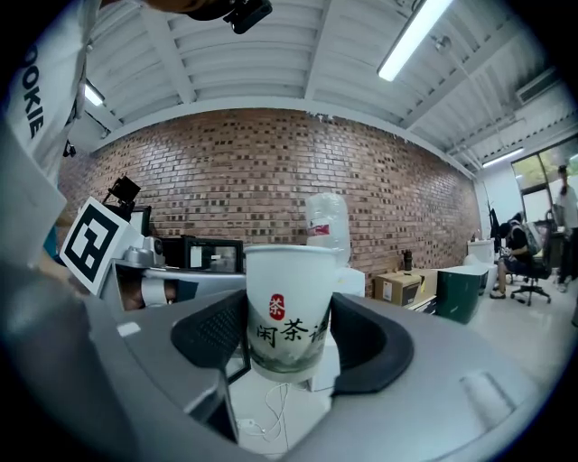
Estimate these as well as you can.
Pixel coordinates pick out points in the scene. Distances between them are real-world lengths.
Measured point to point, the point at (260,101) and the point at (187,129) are 33.1 inches apart.
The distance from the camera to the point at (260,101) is 46.0 inches.
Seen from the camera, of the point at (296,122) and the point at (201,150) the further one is the point at (296,122).
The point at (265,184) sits 42.1 inches from the camera.
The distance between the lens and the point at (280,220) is 41.4 inches.
